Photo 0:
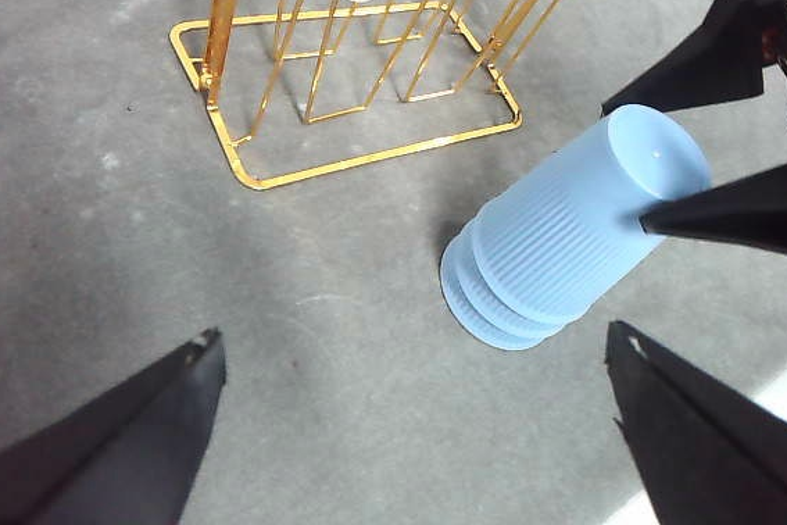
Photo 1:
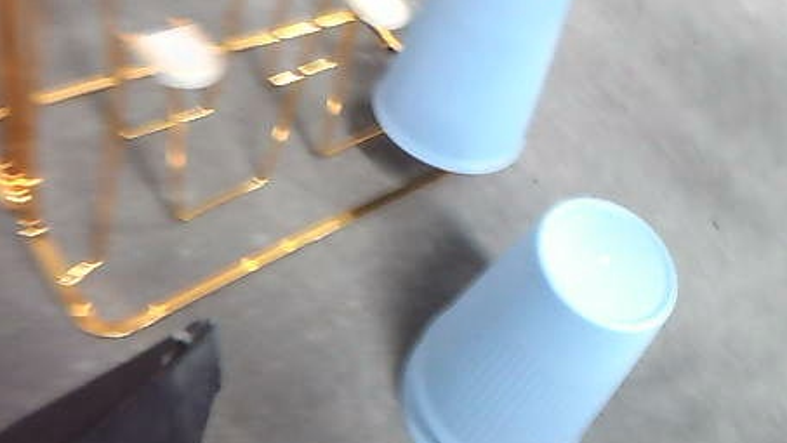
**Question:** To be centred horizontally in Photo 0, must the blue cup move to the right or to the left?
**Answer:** left

